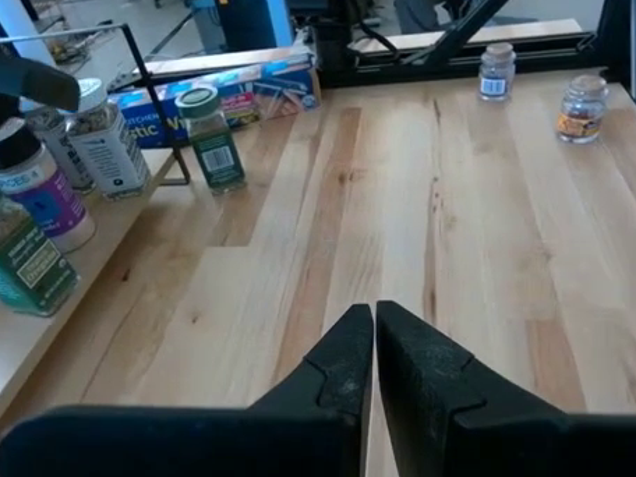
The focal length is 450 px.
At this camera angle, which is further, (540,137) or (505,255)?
(540,137)

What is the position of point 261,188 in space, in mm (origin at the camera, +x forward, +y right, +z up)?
(506, -63, 55)

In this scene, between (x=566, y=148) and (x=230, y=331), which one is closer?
(x=230, y=331)

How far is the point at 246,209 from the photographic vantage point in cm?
48.2

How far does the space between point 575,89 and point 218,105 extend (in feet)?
1.19

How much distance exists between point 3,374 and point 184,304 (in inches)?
5.38

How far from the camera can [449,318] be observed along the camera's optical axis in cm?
34.0

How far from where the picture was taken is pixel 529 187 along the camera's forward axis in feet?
1.42

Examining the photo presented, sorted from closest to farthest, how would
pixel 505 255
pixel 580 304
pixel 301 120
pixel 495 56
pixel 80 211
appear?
1. pixel 580 304
2. pixel 505 255
3. pixel 80 211
4. pixel 495 56
5. pixel 301 120

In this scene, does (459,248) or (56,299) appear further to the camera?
(459,248)

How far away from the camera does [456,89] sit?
60.2cm

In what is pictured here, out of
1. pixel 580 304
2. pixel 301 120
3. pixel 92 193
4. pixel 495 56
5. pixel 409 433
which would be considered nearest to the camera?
pixel 409 433

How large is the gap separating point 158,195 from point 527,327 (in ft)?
1.36

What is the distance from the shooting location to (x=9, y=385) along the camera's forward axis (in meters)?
0.31

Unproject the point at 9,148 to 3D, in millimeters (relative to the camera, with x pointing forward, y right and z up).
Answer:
(341, -232, 67)

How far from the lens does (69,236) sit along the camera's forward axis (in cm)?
39.7

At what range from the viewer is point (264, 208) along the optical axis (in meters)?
0.48

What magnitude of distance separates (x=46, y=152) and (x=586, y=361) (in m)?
0.43

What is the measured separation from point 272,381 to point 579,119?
40.1 cm

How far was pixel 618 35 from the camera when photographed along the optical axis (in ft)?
1.81

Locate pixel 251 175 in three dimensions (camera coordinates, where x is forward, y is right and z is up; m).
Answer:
(0.531, -0.077, 0.074)

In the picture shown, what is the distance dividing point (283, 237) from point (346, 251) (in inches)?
2.64

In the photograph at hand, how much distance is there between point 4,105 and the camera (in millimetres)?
278
